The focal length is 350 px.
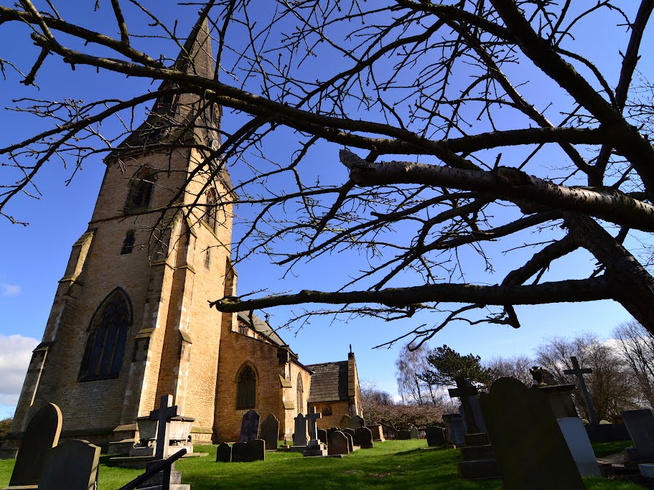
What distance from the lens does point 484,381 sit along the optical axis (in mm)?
37726

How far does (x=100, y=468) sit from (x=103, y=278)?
958cm

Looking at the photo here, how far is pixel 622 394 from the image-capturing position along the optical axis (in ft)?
97.3

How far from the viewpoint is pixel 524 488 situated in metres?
3.23

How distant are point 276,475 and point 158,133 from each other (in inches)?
296

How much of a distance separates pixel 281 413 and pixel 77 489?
13770mm

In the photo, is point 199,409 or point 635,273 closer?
point 635,273

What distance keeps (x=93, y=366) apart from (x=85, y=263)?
5.22 meters

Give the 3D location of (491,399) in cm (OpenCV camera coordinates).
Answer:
(172, 162, 374)

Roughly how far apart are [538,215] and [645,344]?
134ft

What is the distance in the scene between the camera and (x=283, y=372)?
1733 cm

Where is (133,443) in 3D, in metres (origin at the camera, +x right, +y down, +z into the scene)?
(-6.28, 6.43, 11.18)

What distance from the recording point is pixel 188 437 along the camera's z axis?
968cm

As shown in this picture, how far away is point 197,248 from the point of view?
17801 millimetres

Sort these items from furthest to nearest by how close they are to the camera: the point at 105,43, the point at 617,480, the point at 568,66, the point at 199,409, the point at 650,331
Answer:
1. the point at 199,409
2. the point at 617,480
3. the point at 650,331
4. the point at 568,66
5. the point at 105,43

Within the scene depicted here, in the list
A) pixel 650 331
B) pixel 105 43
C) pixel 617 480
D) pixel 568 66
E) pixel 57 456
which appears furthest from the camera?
pixel 617 480

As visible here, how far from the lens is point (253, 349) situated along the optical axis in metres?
17.9

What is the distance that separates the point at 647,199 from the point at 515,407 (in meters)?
2.72

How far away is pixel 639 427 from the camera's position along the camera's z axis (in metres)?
6.45

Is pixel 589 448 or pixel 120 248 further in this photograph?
pixel 120 248

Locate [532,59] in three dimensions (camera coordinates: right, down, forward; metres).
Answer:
(1.33, -1.21, 2.33)

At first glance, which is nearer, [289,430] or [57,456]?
[57,456]

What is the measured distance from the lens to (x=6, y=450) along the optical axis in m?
12.4
